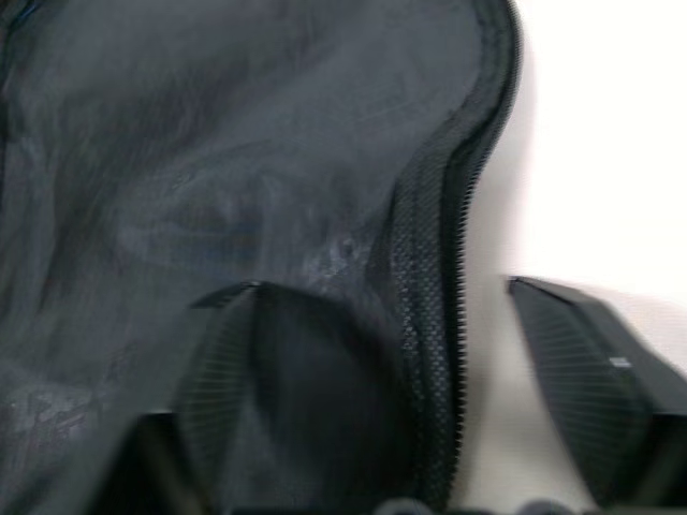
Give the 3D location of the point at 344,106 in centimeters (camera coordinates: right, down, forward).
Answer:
(0.2, -4.7, 13.2)

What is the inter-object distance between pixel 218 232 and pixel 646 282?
0.113 meters

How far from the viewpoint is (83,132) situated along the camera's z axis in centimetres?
18.2

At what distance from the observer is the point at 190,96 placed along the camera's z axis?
0.542ft

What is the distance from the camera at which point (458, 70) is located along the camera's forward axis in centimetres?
12.1

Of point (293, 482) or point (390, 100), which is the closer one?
point (293, 482)

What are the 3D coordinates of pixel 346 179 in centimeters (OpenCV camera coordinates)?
(0.2, -2.1, 11.8)

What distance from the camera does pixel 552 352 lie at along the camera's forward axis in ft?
0.269

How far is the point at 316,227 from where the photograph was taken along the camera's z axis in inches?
4.55

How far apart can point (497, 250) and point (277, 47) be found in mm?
111

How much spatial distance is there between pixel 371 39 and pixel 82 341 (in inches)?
5.33

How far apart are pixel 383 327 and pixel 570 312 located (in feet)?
0.121

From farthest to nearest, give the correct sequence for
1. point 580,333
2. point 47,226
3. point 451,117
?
point 47,226, point 451,117, point 580,333

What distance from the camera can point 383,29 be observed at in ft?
0.461

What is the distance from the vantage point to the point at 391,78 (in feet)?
0.429

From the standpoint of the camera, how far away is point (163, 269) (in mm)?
131

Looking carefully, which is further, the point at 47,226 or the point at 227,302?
the point at 47,226

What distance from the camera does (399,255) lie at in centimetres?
9.3

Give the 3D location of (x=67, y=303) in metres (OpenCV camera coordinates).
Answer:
(-0.091, 0.016, 0.141)

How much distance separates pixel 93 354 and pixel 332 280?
0.079 metres

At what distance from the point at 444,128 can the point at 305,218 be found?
0.144 ft

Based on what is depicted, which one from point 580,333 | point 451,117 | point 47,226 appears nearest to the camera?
point 580,333

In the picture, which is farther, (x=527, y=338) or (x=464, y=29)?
(x=464, y=29)
